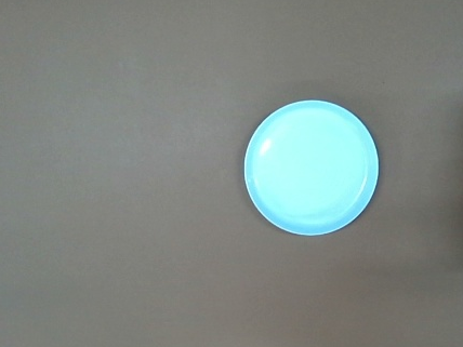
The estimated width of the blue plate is 0.18 meters.
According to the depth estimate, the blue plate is 0.59 meters from the camera.
